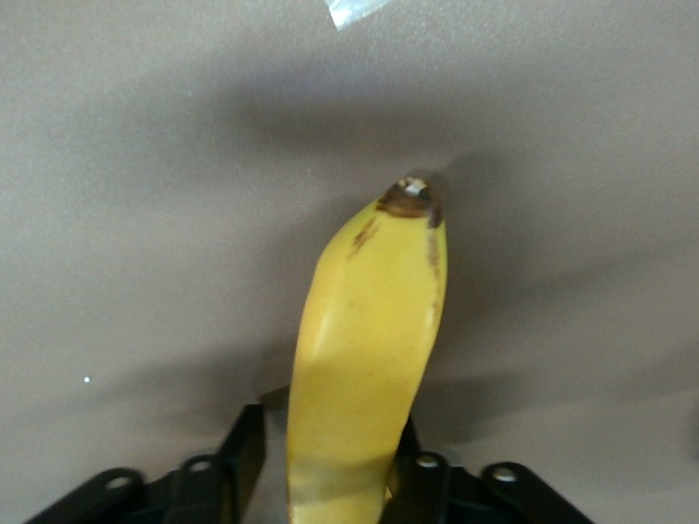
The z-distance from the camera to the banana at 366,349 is 10.3 cm.
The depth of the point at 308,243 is 12.6 cm.
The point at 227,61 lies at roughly 10.6 cm from the camera.
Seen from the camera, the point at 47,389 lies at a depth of 15.3 cm.
